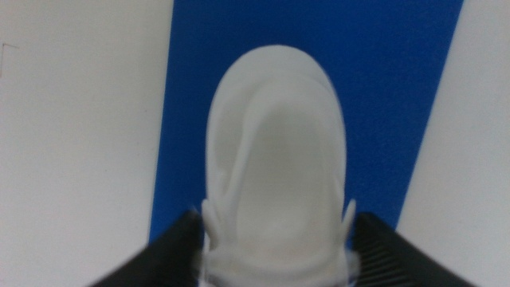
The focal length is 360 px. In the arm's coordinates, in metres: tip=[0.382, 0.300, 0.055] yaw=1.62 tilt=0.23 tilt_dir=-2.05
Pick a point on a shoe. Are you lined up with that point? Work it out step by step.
Shoe: pixel (275, 151)
Going straight down, the gripper lands at: (282, 216)
Gap right in the image ≈ -0.005 m
Gap up in the image ≈ 0.022 m
Image right, in the arm's axes = (cos(yaw), sin(yaw)) = (cos(1.62), sin(1.62)) = (-0.049, 0.999)
Image up, in the arm's axes = (-sin(yaw), cos(yaw)) = (-0.999, -0.049)
Move = gap right × image right + gap up × image up = -0.005 × (-0.049, 0.999) + 0.022 × (-0.999, -0.049) = (-0.022, -0.006) m
New position = tip + move = (0.382, 0.300) + (-0.022, -0.006) = (0.360, 0.294) m
Distance to move = √((-0.022)² + (-0.006)²) = 0.023 m
Lined up (within 0.02 m)? 0.023 ≥ 0.02, so no
